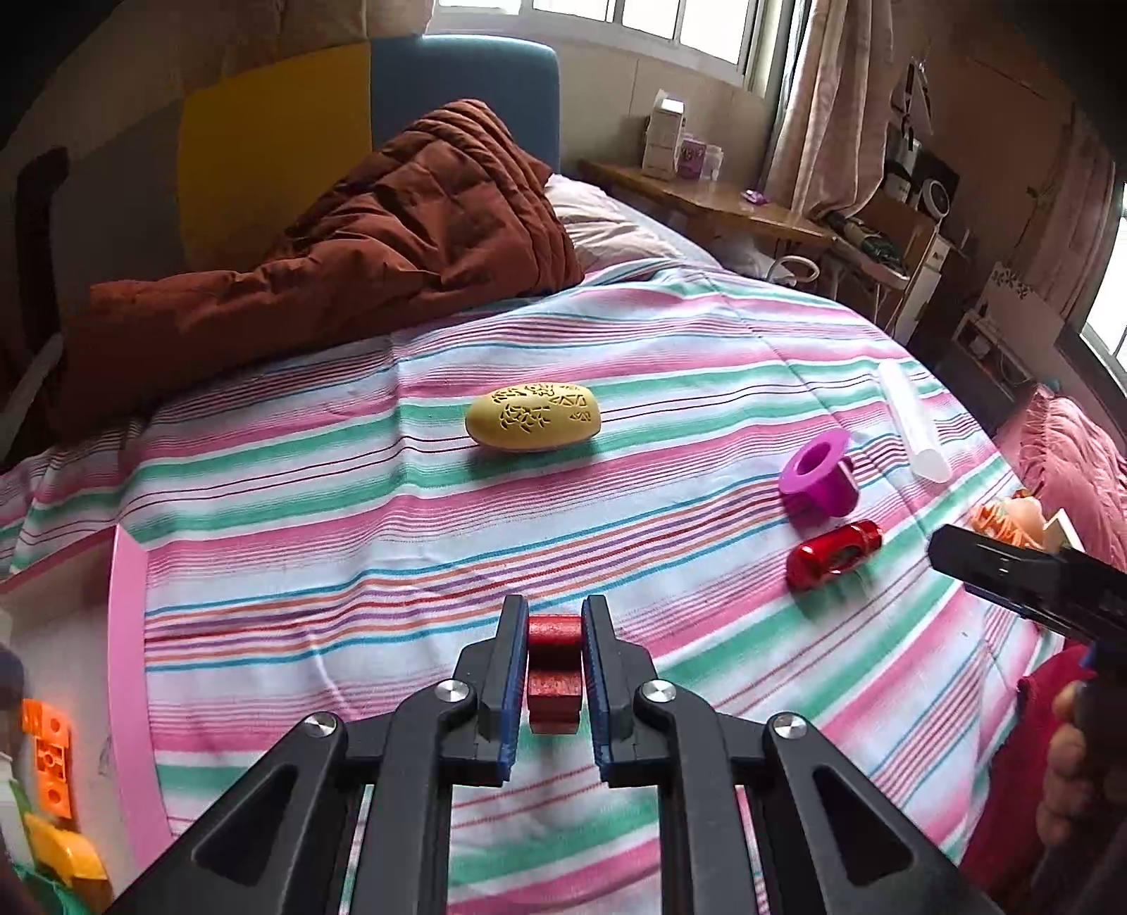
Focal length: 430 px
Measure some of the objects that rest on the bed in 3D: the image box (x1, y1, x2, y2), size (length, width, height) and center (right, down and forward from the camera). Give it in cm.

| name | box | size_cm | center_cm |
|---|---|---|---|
| yellow oval case | [465, 382, 601, 452] | [7.0, 3.3, 2.4] | [-1.6, -1.8, 23.5] |

